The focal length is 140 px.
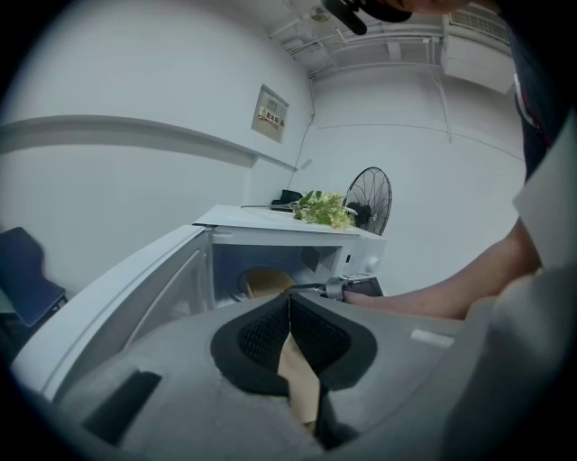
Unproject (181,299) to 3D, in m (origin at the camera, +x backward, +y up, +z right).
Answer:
(-0.117, -0.078, -0.119)

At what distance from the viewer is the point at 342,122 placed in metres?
1.452

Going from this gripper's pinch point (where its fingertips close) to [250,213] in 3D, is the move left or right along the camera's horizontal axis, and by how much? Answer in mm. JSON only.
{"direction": "left", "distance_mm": 106}

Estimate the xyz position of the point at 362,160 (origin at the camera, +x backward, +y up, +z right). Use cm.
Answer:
(-139.5, 81.2, 85.8)

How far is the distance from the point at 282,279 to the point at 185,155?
3.982ft

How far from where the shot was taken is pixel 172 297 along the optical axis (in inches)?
3.74

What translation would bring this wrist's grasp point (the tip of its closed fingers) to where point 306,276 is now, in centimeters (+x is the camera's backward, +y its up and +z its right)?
(-34.4, -11.2, 4.7)

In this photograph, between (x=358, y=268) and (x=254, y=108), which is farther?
(x=254, y=108)

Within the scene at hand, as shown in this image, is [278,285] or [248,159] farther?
[248,159]

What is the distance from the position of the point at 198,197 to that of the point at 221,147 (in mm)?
508

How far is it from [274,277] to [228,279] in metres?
0.140

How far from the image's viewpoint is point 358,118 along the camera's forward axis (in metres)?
1.324

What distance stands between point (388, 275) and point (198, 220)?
1821mm

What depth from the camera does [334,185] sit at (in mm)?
1636

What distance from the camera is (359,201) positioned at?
3.721 feet

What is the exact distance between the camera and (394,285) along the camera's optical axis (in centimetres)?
130.1

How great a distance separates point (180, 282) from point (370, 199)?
131.6 cm

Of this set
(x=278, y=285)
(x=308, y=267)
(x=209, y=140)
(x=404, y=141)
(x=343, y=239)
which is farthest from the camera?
(x=404, y=141)

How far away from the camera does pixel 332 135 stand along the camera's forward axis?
5.119ft

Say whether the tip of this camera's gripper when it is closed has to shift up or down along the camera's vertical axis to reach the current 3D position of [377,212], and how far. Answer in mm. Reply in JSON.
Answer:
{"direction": "up", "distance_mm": 203}

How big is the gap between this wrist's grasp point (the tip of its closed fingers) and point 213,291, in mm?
208

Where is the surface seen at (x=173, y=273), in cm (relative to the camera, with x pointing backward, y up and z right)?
(-9.8, -4.0, -10.5)

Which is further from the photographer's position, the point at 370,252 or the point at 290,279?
the point at 290,279

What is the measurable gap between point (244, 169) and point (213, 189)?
0.398 m

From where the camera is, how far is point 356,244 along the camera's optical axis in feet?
1.076

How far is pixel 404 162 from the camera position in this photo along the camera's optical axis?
112.8cm

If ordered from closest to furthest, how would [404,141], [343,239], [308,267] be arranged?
[343,239] → [308,267] → [404,141]
